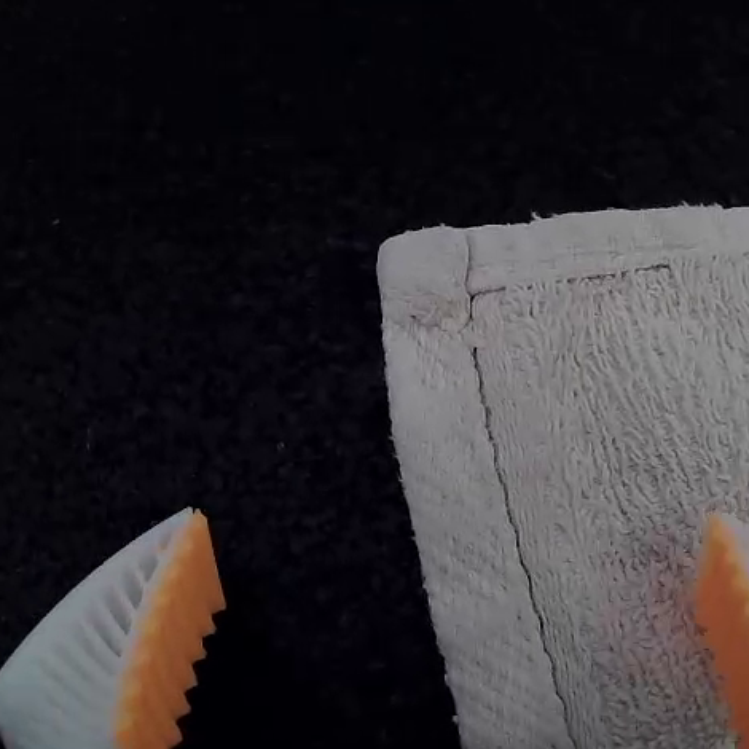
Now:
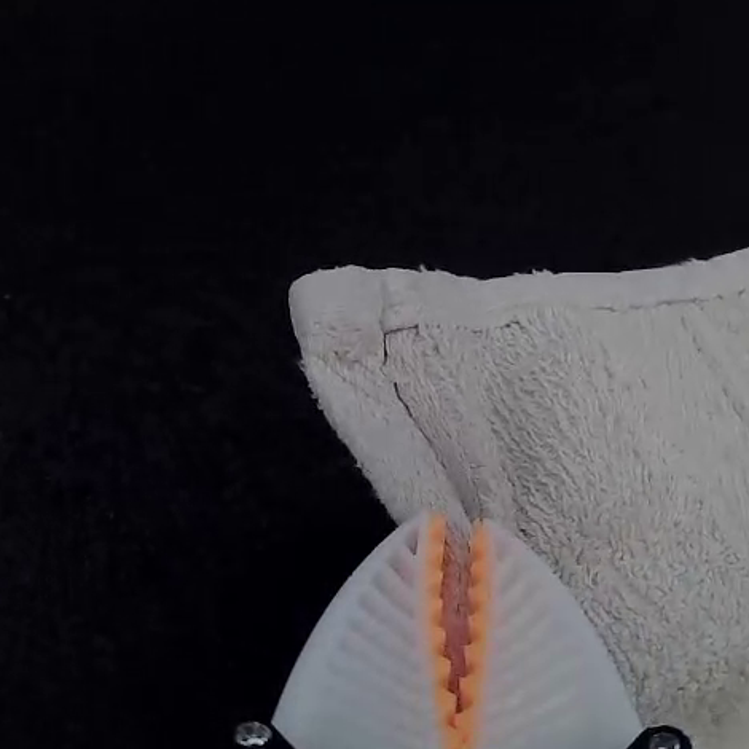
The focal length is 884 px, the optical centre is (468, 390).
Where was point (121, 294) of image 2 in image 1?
[226, 205]
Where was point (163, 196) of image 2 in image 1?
[295, 68]
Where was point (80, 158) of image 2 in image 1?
[175, 29]
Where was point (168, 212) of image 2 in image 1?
[301, 89]
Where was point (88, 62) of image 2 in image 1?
out of view
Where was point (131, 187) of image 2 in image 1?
[247, 59]
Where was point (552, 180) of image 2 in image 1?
out of view
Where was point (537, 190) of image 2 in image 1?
out of view
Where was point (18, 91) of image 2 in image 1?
out of view
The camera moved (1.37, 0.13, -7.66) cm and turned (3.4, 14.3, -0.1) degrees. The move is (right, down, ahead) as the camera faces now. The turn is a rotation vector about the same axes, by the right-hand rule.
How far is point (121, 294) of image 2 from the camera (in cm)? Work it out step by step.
Match in image 1: (226, 205)
Lens distortion: too large to triangulate
Depth by eye ≈ 19.7 cm
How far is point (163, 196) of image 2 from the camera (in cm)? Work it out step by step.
Match in image 1: (295, 68)
Lens distortion: too large to triangulate
Depth by eye ≈ 21.2 cm
